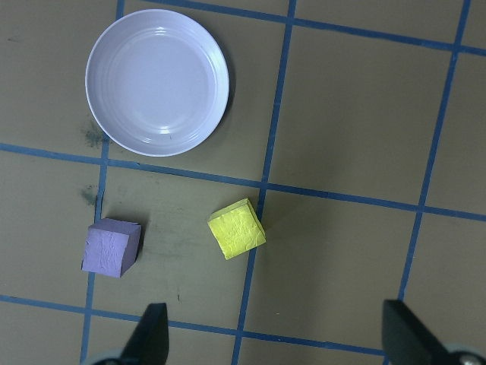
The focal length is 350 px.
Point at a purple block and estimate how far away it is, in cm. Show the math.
Pixel: (112, 241)
Opposite edges: (105, 275), (116, 220)
Apparent span = √((116 − 105)² + (275 − 220)²) = 56 px
Real span ≈ 7.8 cm
Distance = focal length × real span / apparent span = 350 × 7.8 / 56 = 48.8 cm
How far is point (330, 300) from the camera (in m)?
0.546
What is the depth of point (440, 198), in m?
0.527
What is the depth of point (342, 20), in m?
0.498
